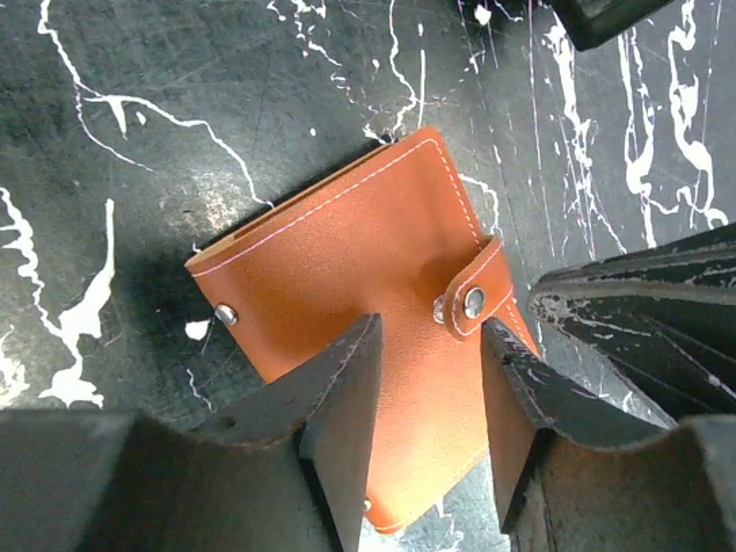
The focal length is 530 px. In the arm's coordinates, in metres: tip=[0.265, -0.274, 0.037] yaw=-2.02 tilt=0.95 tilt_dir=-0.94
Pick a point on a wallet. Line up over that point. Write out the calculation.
Wallet: pixel (384, 239)
Going straight down, the gripper lands at: (408, 323)
Error right in the image: about -0.009 m
Error up in the image: about 0.026 m
Image right, in the arm's axes = (cos(yaw), sin(yaw)) = (cos(-2.02), sin(-2.02)) = (-0.434, -0.901)
Image up, in the arm's axes = (-sin(yaw), cos(yaw)) = (0.901, -0.434)
Move = error right * image right + error up * image up = -0.009 * (-0.434, -0.901) + 0.026 * (0.901, -0.434) = (0.027, -0.003) m
New position = tip + move = (0.265, -0.274) + (0.027, -0.003) = (0.292, -0.277) m
Distance to move = sqrt(0.027^2 + (-0.003)^2) = 0.027 m
Lined up to begin with (within 0.02 m)? 0.027 >= 0.02, so no
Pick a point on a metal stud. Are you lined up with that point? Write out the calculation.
Metal stud: pixel (224, 311)
Going straight down, the gripper lands at: (408, 323)
Error right in the image: about -0.051 m
Error up in the image: about 0.007 m
Image right, in the arm's axes = (cos(yaw), sin(yaw)) = (cos(-2.02), sin(-2.02)) = (-0.434, -0.901)
Image up, in the arm's axes = (-sin(yaw), cos(yaw)) = (0.901, -0.434)
Move = error right * image right + error up * image up = -0.051 * (-0.434, -0.901) + 0.007 * (0.901, -0.434) = (0.028, 0.043) m
New position = tip + move = (0.265, -0.274) + (0.028, 0.043) = (0.293, -0.231) m
Distance to move = sqrt(0.028^2 + 0.043^2) = 0.051 m
Lined up (within 0.02 m)? 0.051 >= 0.02, so no
